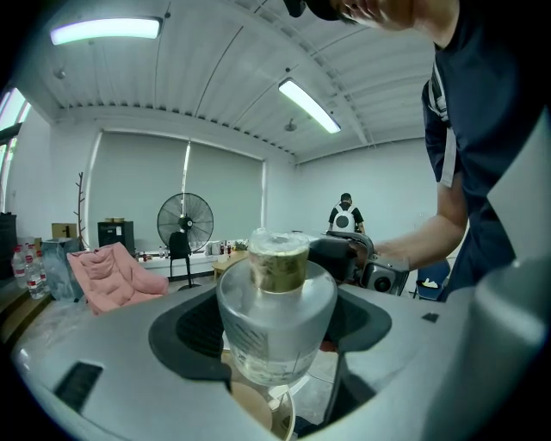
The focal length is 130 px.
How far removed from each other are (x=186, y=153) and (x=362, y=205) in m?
3.70

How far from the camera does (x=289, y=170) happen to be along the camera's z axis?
3.54 metres

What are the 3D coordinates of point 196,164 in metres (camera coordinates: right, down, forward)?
(-1.483, -1.076, 2.210)

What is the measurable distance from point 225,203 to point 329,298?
109.96 inches

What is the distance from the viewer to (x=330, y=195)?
117.76 inches

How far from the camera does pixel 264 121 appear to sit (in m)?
2.11

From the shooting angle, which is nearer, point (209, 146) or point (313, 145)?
point (209, 146)

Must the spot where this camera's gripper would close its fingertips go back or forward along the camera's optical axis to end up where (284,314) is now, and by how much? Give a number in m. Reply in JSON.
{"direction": "back", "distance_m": 0.039}

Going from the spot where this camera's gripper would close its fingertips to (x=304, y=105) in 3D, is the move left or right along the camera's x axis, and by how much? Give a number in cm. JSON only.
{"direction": "right", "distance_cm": 37.2}

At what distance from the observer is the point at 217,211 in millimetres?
2532

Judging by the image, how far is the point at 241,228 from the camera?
2895 mm

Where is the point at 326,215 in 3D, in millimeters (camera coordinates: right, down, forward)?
(1302, -112, 3050)

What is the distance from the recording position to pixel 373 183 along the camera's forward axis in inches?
89.25

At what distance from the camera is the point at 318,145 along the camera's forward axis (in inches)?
112.49

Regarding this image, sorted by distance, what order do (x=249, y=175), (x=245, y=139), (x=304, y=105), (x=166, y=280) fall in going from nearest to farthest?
(x=166, y=280) → (x=304, y=105) → (x=245, y=139) → (x=249, y=175)

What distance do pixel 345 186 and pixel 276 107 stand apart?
7.067 ft

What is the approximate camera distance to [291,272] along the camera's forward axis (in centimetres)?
7.4

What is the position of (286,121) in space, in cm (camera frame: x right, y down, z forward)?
(24.3, -185.6, 211.0)

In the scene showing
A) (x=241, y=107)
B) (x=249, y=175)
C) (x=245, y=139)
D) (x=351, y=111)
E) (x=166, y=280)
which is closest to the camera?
(x=166, y=280)

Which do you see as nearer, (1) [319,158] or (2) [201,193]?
(2) [201,193]

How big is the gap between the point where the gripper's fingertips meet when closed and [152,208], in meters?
2.67

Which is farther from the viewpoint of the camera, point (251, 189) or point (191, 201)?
point (251, 189)

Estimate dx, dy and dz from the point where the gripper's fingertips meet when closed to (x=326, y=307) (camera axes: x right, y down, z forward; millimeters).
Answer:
(27, 5, -36)

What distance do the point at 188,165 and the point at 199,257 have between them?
1744mm

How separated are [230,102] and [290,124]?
3.379 ft

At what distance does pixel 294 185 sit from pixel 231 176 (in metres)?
1.83

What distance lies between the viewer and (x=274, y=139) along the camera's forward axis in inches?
109.49
